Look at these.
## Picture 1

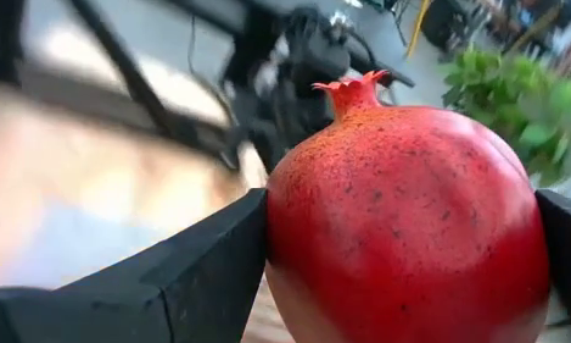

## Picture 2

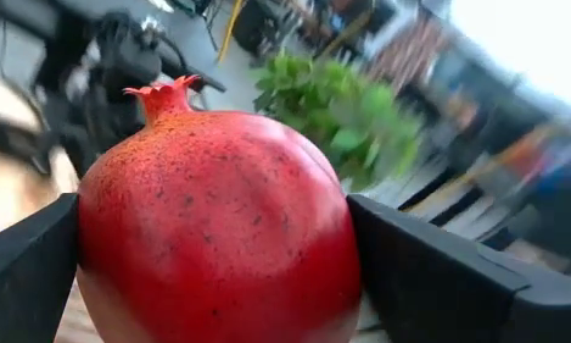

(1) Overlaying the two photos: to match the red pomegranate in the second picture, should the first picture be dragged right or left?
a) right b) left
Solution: b
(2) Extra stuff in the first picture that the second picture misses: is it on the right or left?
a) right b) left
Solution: b
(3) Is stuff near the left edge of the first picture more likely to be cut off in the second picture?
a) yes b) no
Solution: a
